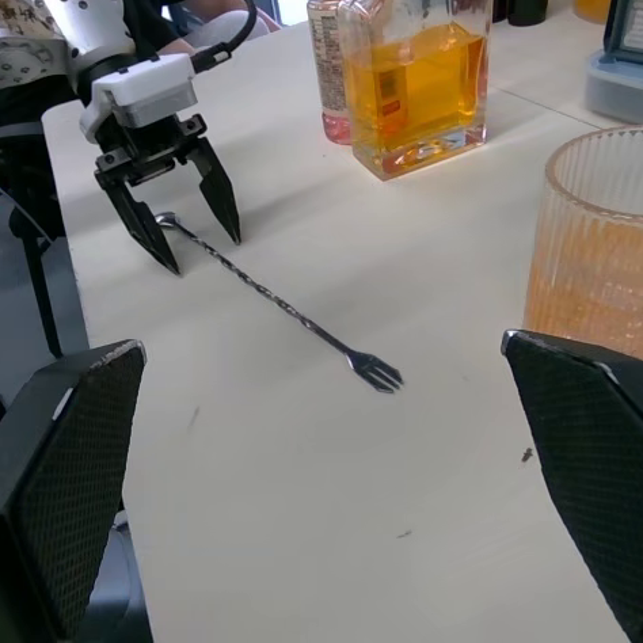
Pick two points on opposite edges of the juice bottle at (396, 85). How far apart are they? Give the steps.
Physical span ≈ 9.7 cm
Endpoints: (346, 85), (486, 85)
Span in pixels = 486 - 346 = 140 px
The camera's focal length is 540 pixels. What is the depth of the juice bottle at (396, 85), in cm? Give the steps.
Distance from the camera = focal length × physical span / span in pixels = 540 × 9.7 / 140 = 37.4 cm
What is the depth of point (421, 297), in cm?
29.5
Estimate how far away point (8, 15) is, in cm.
30.4
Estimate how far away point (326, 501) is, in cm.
21.7
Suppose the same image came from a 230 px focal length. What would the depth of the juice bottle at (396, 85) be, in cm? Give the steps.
Distance from the camera = focal length × physical span / span in pixels = 230 × 9.7 / 140 = 15.9 cm
